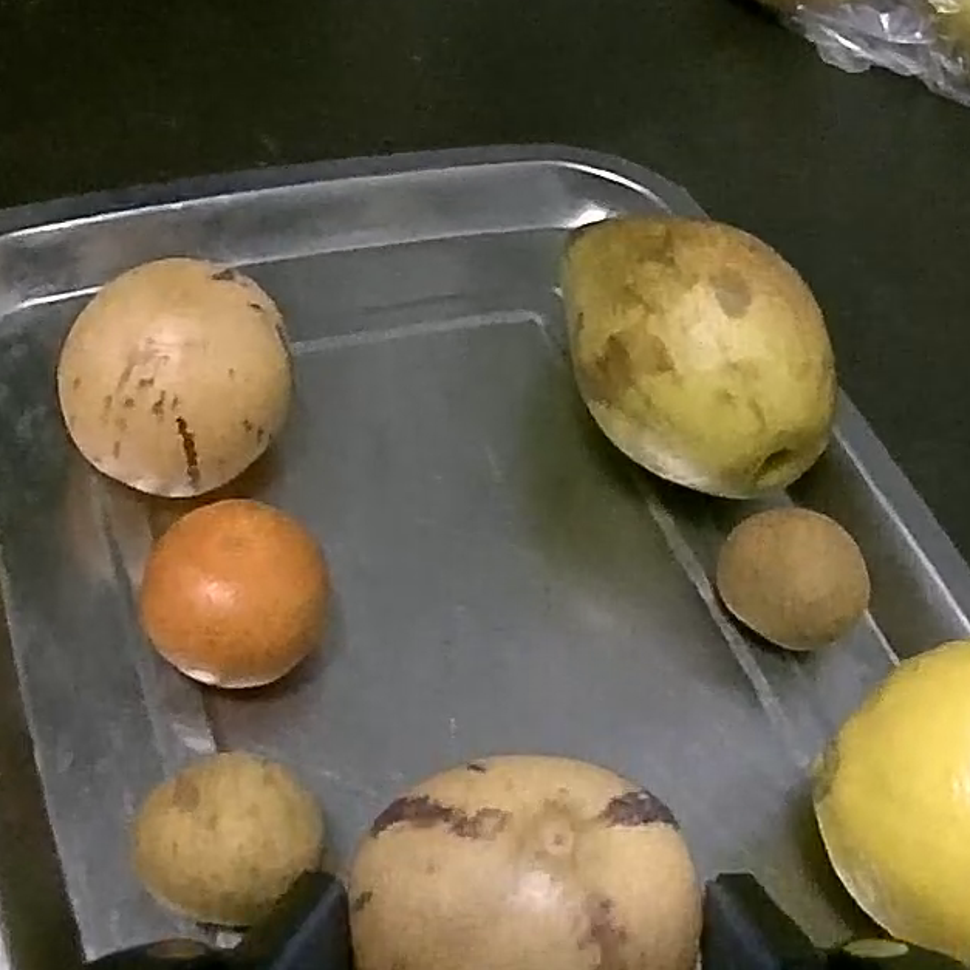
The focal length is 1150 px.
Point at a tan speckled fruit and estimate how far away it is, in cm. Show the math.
Pixel: (788, 573)
Endpoints: (745, 518), (839, 635)
Apparent size = √((839 − 745)² + (635 − 518)²) = 150 px
True size ≈ 2.9 cm
Distance from the camera = focal length × true size / apparent size = 1150 × 2.9 / 150 = 22.2 cm
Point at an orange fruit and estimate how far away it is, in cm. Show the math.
Pixel: (237, 573)
Endpoints: (138, 594), (327, 594)
Apparent size = 327 − 138 = 189 px
True size ≈ 3.3 cm
Distance from the camera = focal length × true size / apparent size = 1150 × 3.3 / 189 = 20.1 cm
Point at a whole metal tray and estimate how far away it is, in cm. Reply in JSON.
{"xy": [520, 587], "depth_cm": 22.9}
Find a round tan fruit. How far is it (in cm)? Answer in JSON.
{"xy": [520, 901], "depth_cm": 14.6}
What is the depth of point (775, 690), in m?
0.23
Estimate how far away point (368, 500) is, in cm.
23.4
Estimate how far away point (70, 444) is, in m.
0.23
